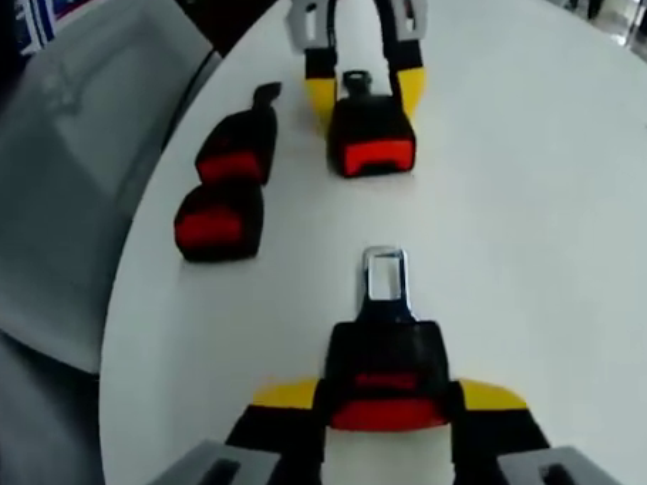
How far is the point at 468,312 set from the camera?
0.136 m

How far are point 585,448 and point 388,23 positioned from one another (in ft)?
0.939

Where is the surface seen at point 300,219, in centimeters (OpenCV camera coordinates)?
(-1.4, -1.4, 18.3)

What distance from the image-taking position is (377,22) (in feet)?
1.306

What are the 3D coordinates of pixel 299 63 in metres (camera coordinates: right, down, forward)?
(-0.038, -0.215, 0.318)

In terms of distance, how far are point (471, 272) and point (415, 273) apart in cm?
3.1

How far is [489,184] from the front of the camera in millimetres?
178

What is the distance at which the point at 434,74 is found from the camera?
26.9 centimetres

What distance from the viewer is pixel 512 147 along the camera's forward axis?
0.196 metres

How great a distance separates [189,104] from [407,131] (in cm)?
29.7

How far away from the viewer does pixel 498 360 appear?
4.71 inches

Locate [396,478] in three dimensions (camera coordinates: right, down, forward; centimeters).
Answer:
(2.7, 10.4, 10.0)

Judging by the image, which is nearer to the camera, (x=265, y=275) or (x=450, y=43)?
(x=265, y=275)

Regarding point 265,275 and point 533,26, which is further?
point 533,26

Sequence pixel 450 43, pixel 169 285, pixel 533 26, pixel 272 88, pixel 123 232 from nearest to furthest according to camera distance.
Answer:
pixel 169 285 → pixel 123 232 → pixel 272 88 → pixel 450 43 → pixel 533 26

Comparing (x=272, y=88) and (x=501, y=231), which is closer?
(x=501, y=231)

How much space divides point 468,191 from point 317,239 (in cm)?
10.2

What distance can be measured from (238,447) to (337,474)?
0.072 meters

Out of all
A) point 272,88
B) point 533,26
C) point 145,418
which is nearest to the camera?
point 145,418

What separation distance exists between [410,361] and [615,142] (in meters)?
0.320

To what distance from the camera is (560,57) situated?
1.022 ft

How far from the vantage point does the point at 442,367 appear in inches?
4.14

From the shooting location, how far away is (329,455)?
4.38 inches
